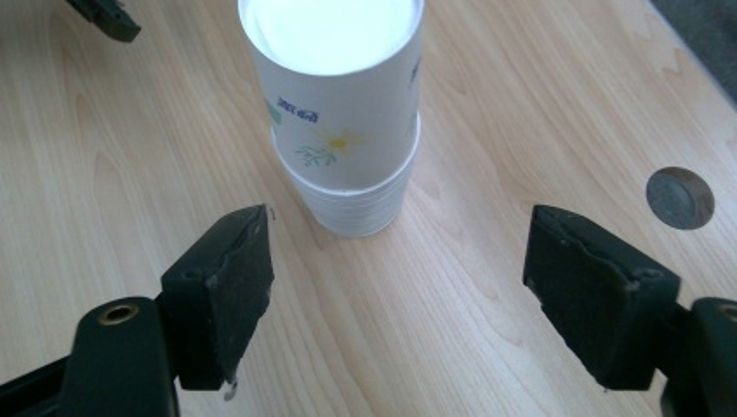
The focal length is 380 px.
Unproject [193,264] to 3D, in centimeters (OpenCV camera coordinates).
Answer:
(-3.2, 1.0, 6.9)

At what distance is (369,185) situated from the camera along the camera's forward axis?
17.3 cm

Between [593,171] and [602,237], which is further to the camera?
[593,171]

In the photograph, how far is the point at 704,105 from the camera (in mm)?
299

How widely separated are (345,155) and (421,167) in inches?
5.99

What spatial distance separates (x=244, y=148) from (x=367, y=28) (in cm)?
20.5

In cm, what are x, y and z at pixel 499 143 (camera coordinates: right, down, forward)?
(10.4, -5.1, 29.3)

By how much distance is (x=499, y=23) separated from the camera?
321 mm

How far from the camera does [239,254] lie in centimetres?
7.7

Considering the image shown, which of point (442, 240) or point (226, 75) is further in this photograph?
point (226, 75)

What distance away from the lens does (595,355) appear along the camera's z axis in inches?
2.91

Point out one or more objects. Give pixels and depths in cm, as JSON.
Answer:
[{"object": "small dark round plug", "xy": [680, 197], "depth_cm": 28.1}]

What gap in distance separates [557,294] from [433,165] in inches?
8.28

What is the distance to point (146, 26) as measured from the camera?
324 millimetres

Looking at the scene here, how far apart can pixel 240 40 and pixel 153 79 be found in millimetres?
78

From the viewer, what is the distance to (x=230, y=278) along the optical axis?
0.242 ft

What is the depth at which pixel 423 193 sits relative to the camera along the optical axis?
0.283m

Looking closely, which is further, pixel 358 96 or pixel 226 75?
pixel 226 75
